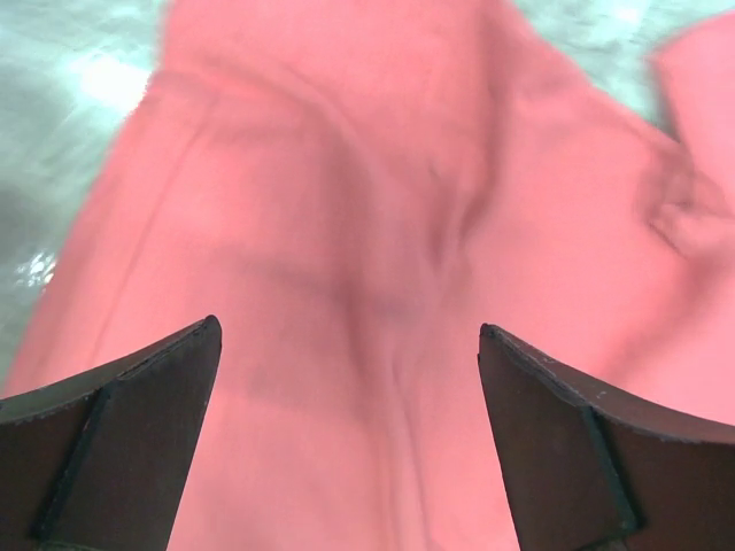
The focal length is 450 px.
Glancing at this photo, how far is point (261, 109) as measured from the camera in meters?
0.229

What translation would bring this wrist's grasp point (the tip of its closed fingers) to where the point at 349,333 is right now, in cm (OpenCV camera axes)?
(-0.4, 1.5, 12.2)

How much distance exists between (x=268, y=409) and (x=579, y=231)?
0.748ft

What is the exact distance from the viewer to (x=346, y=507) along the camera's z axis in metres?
0.301

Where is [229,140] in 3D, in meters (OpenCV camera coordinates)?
(-0.070, -0.070, 0.229)

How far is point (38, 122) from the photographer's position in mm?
207

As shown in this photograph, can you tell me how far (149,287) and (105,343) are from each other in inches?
1.54

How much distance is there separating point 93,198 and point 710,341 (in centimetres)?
43.1

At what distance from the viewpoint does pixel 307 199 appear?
0.245 meters

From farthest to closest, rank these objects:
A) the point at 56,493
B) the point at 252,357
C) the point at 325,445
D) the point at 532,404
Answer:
the point at 325,445 > the point at 252,357 > the point at 532,404 > the point at 56,493

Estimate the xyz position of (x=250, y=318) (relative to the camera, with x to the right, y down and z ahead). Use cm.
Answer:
(-6.5, 2.3, 25.4)

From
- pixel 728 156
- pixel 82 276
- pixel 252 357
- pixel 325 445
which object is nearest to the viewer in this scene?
pixel 82 276

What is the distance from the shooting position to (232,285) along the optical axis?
0.247m

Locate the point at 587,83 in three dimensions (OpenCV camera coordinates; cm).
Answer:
(13.4, -11.8, 26.9)

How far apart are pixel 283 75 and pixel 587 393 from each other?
207mm

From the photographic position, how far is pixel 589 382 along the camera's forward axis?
0.095 meters

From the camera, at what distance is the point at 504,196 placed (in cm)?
27.4

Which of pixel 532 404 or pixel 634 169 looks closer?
pixel 532 404

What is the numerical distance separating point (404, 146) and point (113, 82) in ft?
0.487

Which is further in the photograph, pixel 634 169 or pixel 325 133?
pixel 634 169

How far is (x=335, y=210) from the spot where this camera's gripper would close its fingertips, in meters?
0.116

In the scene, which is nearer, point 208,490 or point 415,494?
point 208,490

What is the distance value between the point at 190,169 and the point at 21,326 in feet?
0.385

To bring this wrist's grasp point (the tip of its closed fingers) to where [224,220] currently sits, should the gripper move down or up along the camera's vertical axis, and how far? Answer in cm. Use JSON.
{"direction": "up", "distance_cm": 4.8}

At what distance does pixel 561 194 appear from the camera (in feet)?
0.929

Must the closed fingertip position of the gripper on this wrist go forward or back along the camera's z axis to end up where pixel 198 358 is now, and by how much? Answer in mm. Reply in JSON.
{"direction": "back", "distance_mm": 19}

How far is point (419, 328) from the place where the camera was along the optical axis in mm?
282
